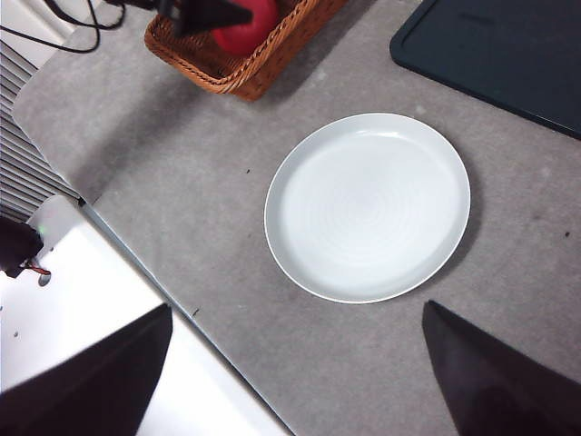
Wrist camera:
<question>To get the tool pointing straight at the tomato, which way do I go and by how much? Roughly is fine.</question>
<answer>67 millimeters left / 90 millimeters up.</answer>
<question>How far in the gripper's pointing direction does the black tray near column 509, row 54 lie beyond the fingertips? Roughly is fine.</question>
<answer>Approx. 310 millimeters.</answer>
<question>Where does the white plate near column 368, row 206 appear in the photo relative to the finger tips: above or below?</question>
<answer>Above.</answer>
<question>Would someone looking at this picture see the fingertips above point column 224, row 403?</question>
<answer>Yes.</answer>
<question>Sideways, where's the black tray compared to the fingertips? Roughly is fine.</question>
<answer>198 millimeters right.</answer>
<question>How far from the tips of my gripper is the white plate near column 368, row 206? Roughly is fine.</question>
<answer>Approx. 267 millimeters.</answer>
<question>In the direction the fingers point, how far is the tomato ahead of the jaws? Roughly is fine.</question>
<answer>Approx. 405 millimeters.</answer>
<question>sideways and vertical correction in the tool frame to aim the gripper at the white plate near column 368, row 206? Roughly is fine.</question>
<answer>65 millimeters right / 56 millimeters down.</answer>
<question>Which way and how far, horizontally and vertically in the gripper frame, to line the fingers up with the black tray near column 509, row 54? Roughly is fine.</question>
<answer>198 millimeters right / 75 millimeters up.</answer>
